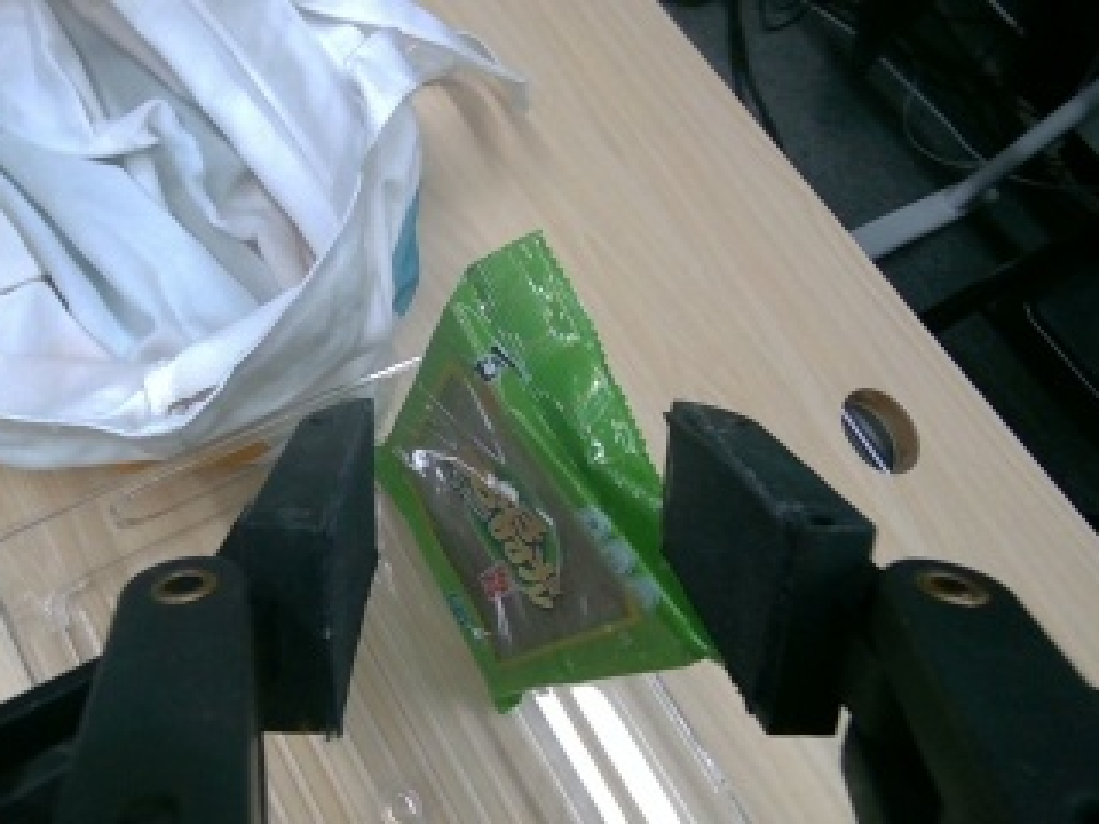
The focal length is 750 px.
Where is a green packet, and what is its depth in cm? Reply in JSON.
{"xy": [516, 475], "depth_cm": 19.8}
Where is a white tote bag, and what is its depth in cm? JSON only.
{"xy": [73, 200], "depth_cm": 29.6}
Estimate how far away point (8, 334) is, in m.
0.278
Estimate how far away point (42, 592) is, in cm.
26.3
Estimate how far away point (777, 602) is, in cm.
7.4
